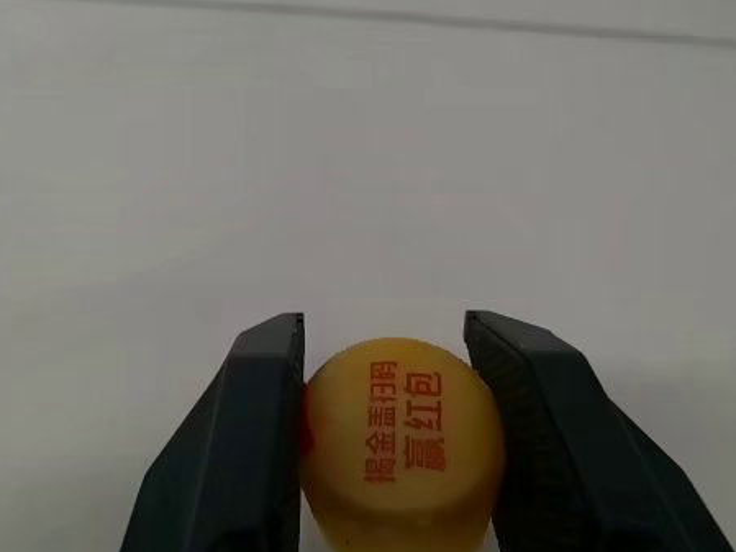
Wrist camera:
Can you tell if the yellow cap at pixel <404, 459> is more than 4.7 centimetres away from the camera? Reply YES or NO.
YES.
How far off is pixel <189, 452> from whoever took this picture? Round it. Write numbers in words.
Six centimetres.
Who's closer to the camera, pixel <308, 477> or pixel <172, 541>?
Pixel <172, 541>.
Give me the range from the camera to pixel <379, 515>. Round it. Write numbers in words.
Seven centimetres.
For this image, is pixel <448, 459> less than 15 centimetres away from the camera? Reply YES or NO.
YES.
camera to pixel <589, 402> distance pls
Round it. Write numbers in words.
Seven centimetres.
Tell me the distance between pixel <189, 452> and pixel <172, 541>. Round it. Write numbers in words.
One centimetre.
